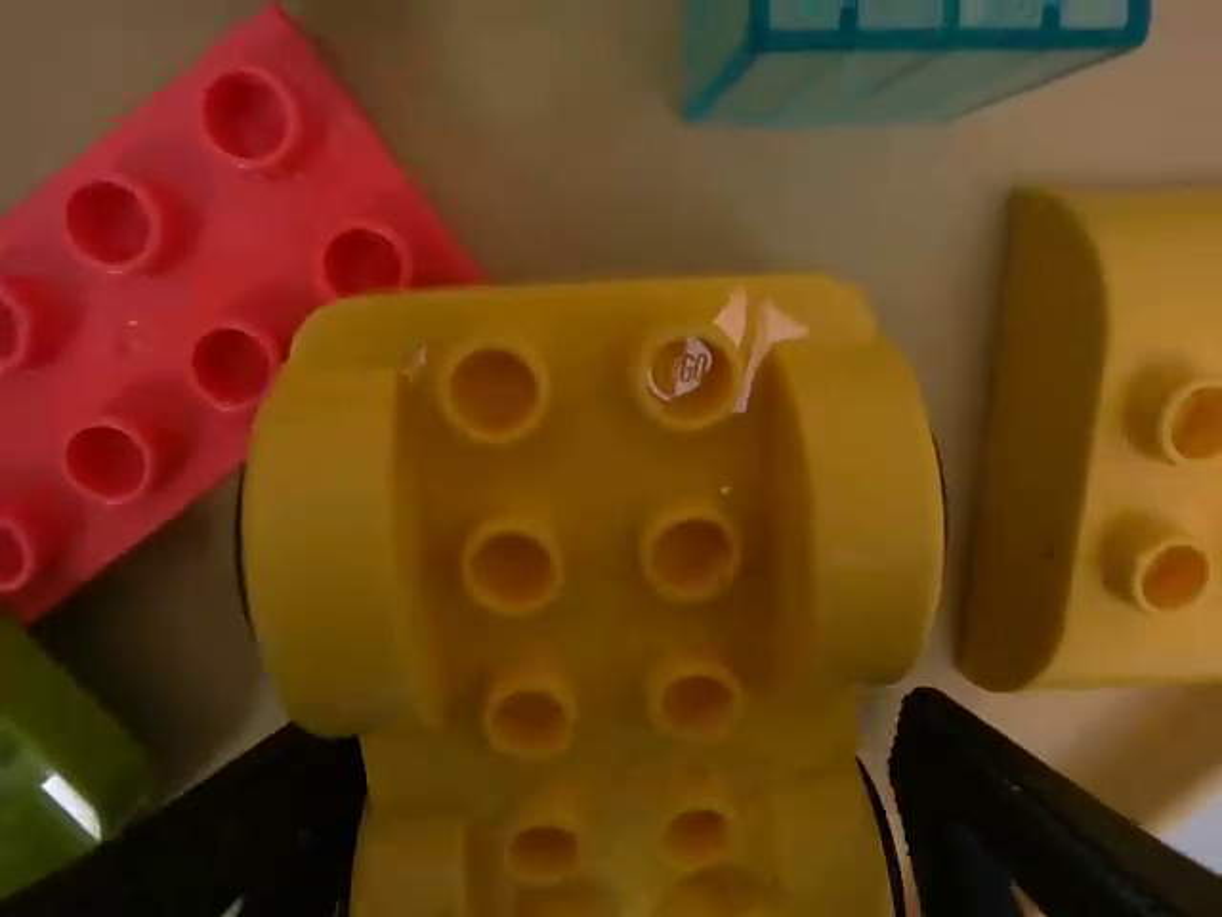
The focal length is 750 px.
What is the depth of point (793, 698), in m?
0.072
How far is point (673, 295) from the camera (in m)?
0.063
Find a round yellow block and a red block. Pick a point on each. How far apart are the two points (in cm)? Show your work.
Round yellow block: at (1127, 344), depth ≈ 7.5 cm
Red block: at (201, 295), depth ≈ 7.3 cm
Gap across the image ≈ 9.3 cm
Depth gap = 7.5 - 7.3 = 0.2 cm
Total distance = √(gap across the image² + depth gap²) = √(9.3² + 0.2²) = 9.3 cm
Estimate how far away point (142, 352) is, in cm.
7.4
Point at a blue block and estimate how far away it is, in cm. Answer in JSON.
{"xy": [917, 58], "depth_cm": 6.1}
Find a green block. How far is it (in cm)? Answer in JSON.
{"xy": [58, 767], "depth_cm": 7.4}
